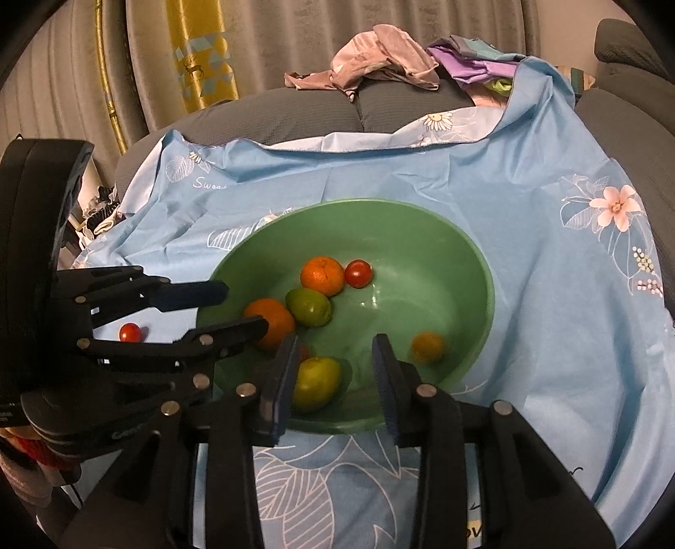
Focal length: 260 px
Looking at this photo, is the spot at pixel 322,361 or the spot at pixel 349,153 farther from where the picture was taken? The farther one is the spot at pixel 349,153.
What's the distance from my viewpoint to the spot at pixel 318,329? About 225 millimetres from the camera.
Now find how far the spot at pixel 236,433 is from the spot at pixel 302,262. 210 millimetres or so.
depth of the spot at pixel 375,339 Estimated at 114 millimetres.
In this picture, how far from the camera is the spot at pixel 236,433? Around 56 millimetres.
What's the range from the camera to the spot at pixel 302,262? 259 millimetres, roughly.
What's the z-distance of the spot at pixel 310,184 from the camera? 443 millimetres from the camera.
